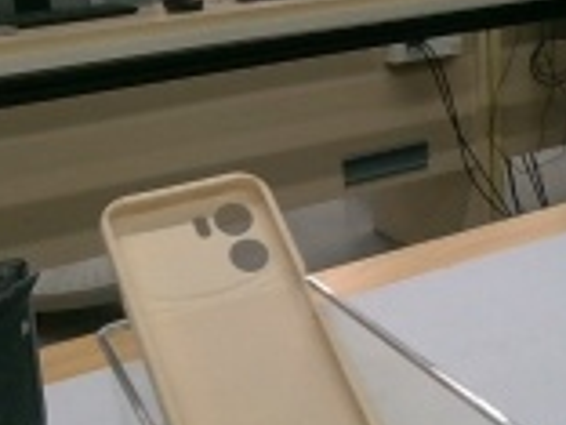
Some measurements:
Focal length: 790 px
[request] For my depth test, please say which of the point at column 273, row 336 and the black rail seen at column 99, row 85 is the farther object.
[reply] the black rail seen at column 99, row 85
[request] Tell me if the point at column 524, row 350 is beyond 70 centimeters from the camera. Answer yes or no.
[reply] no
[request] How far does the point at column 41, row 237 lie from the point of view of this shot, in centimetres?
[reply] 148.3 centimeters
[request] Would the point at column 386, row 339 be farther from the viewpoint than the point at column 186, row 310? Answer yes or no.
[reply] no
[request] Can you tell how far the point at column 219, row 205 is from the camera, in centimetres?
[reply] 38.0 centimeters
[request] Estimate the distance that separates the point at column 524, row 350 and the black rail seen at column 99, row 85. Use centimetres.
[reply] 85.3 centimeters
[request] Give me the range from the camera to the point at column 313, row 85. Use centimetres.
[reply] 159.8 centimeters
